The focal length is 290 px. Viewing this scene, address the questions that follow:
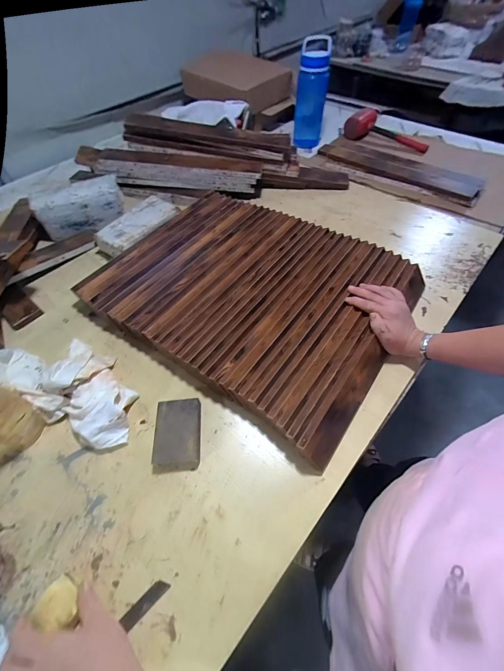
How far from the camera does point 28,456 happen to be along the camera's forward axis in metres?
0.47

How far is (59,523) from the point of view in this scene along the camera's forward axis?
415 mm

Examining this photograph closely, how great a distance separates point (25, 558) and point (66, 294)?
511 mm

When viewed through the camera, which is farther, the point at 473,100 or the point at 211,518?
the point at 473,100

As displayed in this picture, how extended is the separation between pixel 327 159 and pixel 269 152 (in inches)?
12.09

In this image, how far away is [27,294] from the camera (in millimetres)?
677

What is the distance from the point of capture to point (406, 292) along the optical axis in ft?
1.91

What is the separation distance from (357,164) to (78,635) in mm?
1247

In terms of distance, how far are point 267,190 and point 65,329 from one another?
2.317ft

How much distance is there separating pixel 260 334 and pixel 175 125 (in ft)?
2.25

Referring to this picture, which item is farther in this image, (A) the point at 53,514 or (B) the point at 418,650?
(A) the point at 53,514

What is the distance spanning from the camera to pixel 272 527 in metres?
0.41

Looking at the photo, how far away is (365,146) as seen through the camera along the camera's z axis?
110.3 centimetres

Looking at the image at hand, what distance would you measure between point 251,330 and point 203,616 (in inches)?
15.79

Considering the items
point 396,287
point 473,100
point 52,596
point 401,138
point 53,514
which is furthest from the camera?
point 473,100

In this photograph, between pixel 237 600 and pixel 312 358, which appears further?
pixel 312 358

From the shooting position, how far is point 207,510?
1.368ft

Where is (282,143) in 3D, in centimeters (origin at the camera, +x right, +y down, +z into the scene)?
(8.7, -55.5, 83.0)

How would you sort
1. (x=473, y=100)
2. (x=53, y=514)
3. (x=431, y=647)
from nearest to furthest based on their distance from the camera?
(x=431, y=647) → (x=53, y=514) → (x=473, y=100)

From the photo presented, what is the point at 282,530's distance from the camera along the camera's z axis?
40.4 cm

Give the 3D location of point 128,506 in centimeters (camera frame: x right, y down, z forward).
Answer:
(-18.2, 25.1, 42.4)

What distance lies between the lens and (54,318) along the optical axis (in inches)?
25.10

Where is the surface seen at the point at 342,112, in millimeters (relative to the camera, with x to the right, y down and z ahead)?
(434, -1069, 1380)
